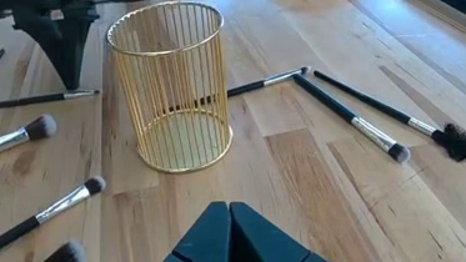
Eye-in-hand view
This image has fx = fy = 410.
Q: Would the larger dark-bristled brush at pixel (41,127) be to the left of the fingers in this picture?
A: yep
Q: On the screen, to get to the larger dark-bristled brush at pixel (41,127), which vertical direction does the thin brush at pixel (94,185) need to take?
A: up
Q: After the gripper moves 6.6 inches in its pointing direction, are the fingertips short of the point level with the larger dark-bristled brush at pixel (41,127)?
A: yep
